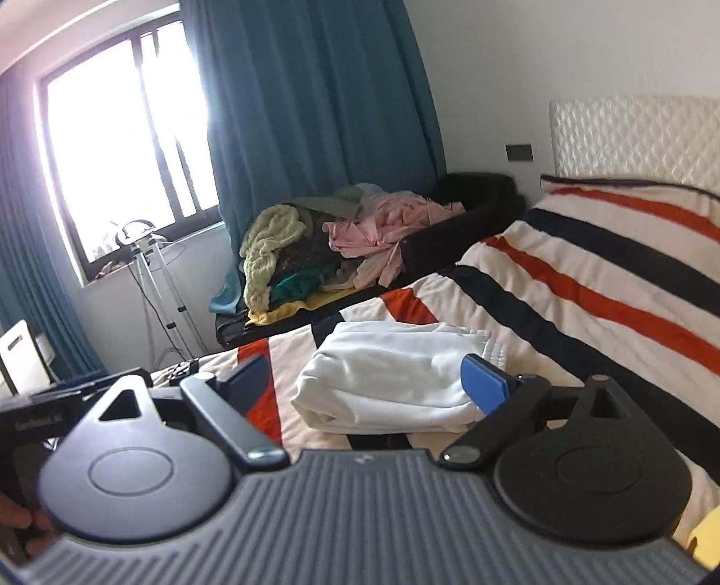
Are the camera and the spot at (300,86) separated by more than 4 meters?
no
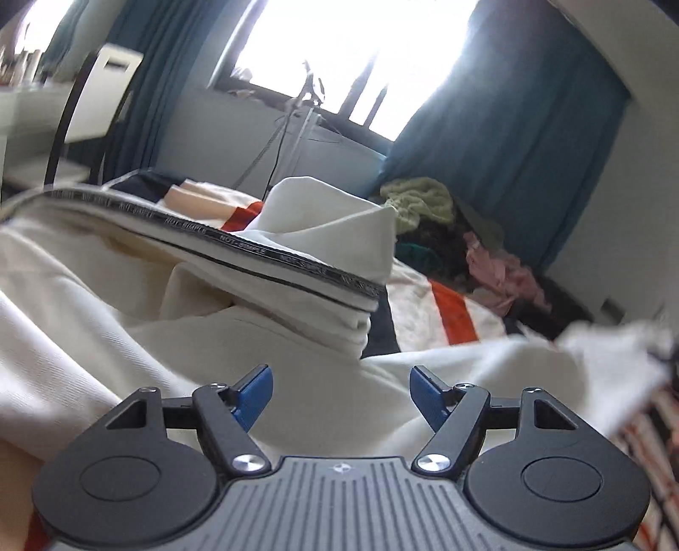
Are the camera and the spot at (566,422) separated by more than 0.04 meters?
yes
